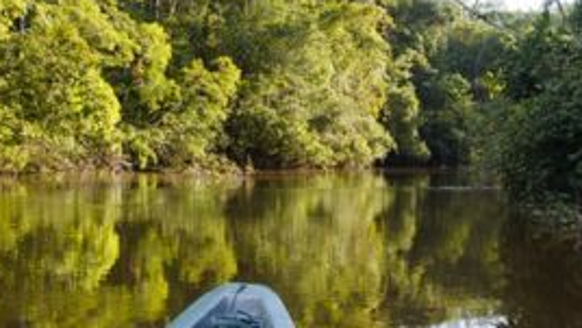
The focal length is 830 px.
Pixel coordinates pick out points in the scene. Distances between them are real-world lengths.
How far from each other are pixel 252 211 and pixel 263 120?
1577 centimetres

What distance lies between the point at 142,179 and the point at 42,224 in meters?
13.5

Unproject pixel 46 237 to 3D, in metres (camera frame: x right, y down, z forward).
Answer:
(-2.98, 0.90, 9.97)

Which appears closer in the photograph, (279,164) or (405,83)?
(279,164)

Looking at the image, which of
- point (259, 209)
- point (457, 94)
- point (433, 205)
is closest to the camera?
point (259, 209)

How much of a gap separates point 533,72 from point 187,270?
9739 millimetres

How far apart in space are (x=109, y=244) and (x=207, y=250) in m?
1.23

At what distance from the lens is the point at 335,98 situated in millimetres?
32044

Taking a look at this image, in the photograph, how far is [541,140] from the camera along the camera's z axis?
13.8m

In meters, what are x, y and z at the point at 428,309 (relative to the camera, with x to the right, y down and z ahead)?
(1.09, 1.15, 6.53)

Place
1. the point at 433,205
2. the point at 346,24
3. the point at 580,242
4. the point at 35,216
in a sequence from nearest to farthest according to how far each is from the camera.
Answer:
1. the point at 580,242
2. the point at 35,216
3. the point at 433,205
4. the point at 346,24

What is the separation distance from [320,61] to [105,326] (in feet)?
83.7

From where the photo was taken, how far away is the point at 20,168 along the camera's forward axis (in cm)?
2292

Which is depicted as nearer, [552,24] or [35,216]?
[35,216]

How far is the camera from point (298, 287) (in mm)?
7221

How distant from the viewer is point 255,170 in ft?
106

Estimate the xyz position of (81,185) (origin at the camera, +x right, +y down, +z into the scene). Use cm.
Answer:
(-539, 56, 2107)

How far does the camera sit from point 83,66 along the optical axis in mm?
17701

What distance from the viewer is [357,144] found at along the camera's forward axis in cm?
3405

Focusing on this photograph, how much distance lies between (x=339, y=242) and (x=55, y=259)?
384 cm

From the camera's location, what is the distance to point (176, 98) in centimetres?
2662

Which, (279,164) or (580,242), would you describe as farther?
(279,164)

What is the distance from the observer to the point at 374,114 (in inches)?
1426
